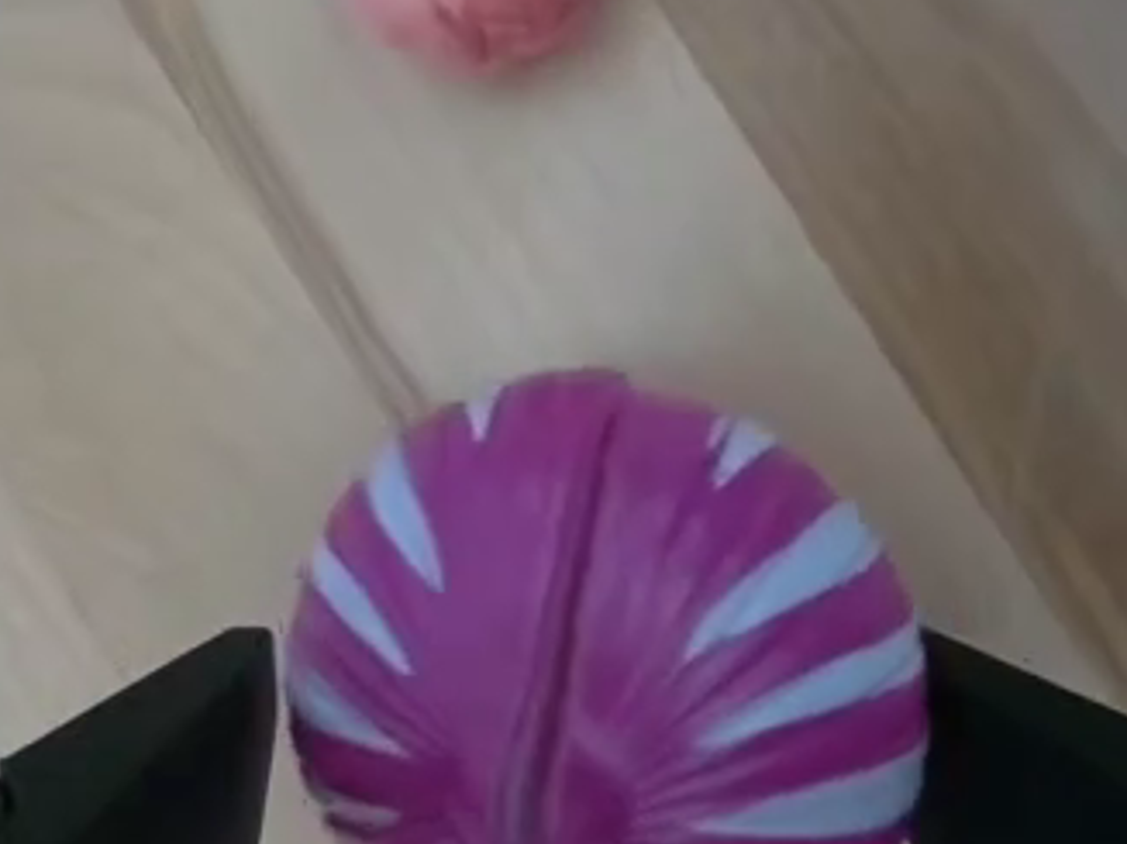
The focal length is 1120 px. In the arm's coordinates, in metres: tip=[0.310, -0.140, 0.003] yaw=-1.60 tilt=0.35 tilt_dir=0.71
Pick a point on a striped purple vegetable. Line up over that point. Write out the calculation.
Striped purple vegetable: at (608, 680)
Going straight down, the gripper lands at: (584, 687)
Offset right in the image ≈ 0.006 m
Offset up in the image ≈ 0.008 m
Image right, in the arm's axes = (cos(yaw), sin(yaw)) = (cos(-1.60), sin(-1.60)) = (-0.029, -1.000)
Image up, in the arm's axes = (-sin(yaw), cos(yaw)) = (1.000, -0.029)
Move = offset right · image right + offset up · image up = 0.006 · (-0.029, -1.000) + 0.008 · (1.000, -0.029) = (0.008, -0.006) m
New position = tip + move = (0.310, -0.140) + (0.008, -0.006) = (0.318, -0.146) m
Length of the move = √(0.008² + (-0.006)²) = 0.010 m
Lined up to begin with (within 0.02 m)? 0.010 < 0.02, so yes
